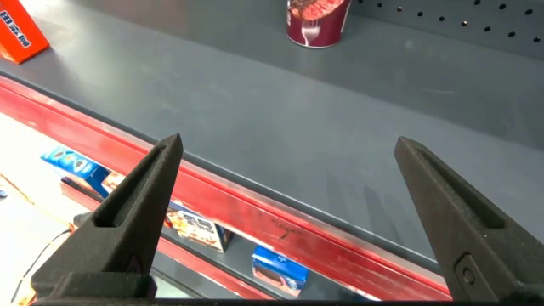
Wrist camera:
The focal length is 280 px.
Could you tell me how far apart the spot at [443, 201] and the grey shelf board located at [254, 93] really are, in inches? My estimate is 8.9 inches.
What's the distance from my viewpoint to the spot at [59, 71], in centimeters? About 30.4 centimeters.
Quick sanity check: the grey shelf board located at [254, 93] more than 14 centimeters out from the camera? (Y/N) Y
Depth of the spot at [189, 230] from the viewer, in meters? 0.568 meters or so.
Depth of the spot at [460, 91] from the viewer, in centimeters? I'd say 30.6 centimeters.
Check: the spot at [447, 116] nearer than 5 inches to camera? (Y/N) N
